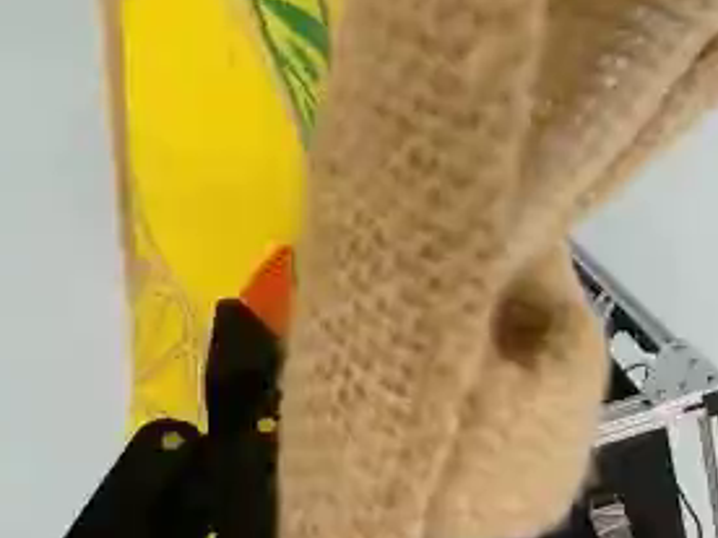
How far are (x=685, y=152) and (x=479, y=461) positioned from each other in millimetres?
1058

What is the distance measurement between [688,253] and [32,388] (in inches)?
46.04

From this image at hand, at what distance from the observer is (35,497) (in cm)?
122.7

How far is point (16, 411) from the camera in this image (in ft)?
3.72

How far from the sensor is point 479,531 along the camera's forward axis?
10.2 centimetres

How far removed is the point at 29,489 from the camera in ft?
3.99

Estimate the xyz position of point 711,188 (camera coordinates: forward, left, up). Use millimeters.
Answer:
(1058, -574, 138)

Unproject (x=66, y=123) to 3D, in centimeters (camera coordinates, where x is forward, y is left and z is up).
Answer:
(89.7, 44.9, 22.2)

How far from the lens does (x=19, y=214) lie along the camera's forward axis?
0.96m

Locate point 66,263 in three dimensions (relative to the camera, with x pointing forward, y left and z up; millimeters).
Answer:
(1008, 488, 9)

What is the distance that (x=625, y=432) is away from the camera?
1.746ft

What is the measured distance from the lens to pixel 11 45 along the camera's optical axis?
83.2 centimetres

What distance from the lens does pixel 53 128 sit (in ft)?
2.95

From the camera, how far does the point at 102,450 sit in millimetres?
1190
